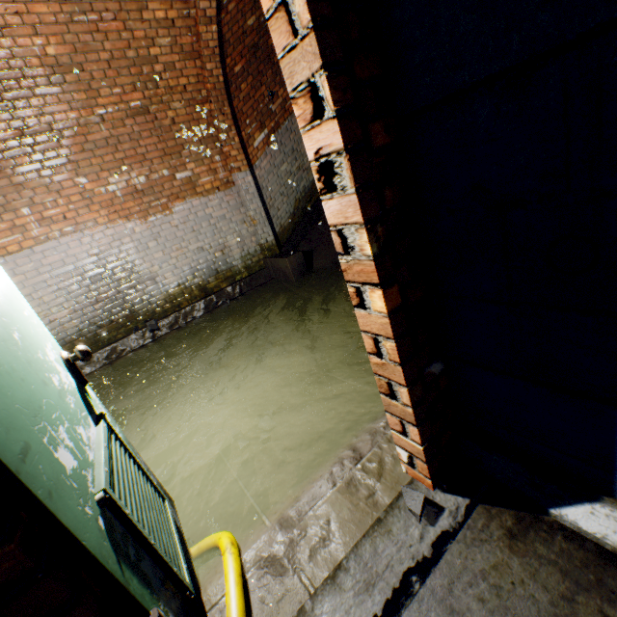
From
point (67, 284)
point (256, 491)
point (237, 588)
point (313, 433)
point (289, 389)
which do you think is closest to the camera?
point (237, 588)

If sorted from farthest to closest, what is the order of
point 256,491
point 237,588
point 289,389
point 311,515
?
point 289,389
point 256,491
point 311,515
point 237,588

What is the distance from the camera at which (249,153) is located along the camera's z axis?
5.64 metres

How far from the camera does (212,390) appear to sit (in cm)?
394

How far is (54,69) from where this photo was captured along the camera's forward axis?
3.66 meters

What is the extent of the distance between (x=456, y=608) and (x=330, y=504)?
0.64 meters

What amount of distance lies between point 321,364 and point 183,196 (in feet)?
12.1

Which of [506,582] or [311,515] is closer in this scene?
[506,582]

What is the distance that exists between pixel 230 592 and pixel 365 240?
60.3 inches

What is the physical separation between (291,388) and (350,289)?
7.98 ft

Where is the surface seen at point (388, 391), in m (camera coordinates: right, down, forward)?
(0.35, 0.37, 1.36)

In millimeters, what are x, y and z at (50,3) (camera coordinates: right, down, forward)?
(-2731, -3232, 3268)

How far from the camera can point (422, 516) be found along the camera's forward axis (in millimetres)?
1385

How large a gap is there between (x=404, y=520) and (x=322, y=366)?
225cm

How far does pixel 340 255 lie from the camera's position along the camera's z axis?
45.8 inches

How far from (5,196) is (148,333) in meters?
2.47

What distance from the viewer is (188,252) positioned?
530 centimetres

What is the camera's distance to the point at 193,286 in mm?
5430

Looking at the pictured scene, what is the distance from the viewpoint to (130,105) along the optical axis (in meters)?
4.33

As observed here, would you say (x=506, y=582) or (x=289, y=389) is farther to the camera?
(x=289, y=389)

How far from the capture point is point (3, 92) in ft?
11.5

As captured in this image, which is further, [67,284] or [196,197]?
[196,197]

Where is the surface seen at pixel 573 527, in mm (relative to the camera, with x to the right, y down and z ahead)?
(1024, 848, 1193)
